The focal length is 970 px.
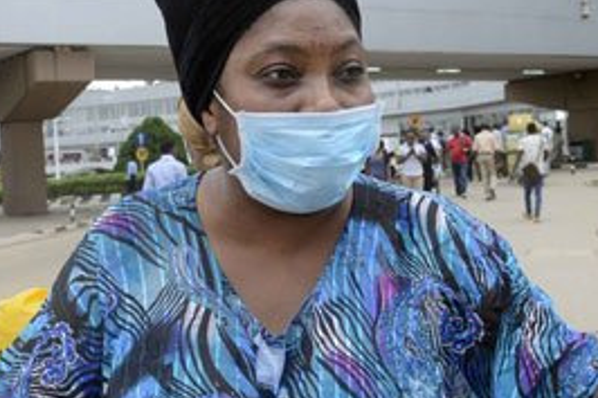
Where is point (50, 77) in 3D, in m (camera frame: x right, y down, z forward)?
(-5.38, -2.63, 20.87)

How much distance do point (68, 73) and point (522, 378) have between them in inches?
811

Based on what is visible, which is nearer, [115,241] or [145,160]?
[115,241]

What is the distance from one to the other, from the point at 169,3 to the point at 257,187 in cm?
35

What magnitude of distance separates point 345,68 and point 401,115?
68.5 metres

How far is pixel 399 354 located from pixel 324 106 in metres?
0.43

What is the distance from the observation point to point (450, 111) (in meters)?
63.7

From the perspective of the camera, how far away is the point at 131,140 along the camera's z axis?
32.6 metres

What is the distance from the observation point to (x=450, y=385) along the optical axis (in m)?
1.45

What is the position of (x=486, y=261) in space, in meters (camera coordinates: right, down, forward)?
(0.30, 0.10, 1.55)

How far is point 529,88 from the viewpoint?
1438 inches

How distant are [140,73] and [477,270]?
1044 inches

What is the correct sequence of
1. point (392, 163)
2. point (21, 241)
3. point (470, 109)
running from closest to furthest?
point (21, 241) → point (392, 163) → point (470, 109)

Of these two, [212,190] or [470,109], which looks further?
[470,109]

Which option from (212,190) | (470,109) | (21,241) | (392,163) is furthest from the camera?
(470,109)

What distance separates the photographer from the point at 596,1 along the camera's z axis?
3011 centimetres

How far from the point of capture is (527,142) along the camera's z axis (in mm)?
14794

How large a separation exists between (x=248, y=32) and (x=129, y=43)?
2027cm

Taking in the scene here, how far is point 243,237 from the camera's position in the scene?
1.62 m

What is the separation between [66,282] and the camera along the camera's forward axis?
1.57 m

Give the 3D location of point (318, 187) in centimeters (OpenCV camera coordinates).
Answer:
(3, -2, 160)

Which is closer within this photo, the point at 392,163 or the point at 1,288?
the point at 1,288

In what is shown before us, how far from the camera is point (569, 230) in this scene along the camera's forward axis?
46.0ft
